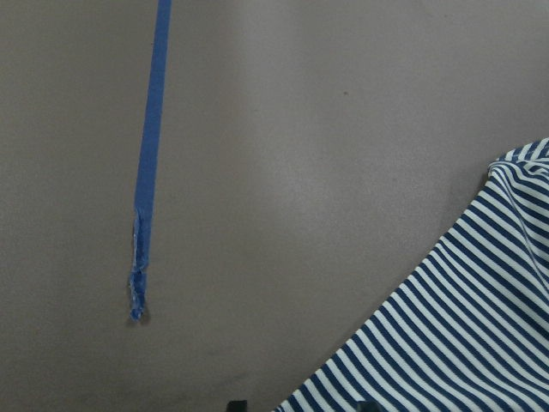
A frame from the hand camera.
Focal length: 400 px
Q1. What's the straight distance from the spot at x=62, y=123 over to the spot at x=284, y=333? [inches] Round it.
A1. 7 inches

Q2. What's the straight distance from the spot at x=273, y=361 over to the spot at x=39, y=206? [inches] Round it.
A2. 6 inches

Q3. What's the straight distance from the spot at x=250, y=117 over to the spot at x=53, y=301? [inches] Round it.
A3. 6 inches

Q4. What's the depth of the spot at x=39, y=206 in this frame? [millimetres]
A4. 205 millimetres

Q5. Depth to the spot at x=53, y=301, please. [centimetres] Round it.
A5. 18 centimetres

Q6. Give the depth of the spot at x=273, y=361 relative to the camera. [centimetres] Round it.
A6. 17 centimetres

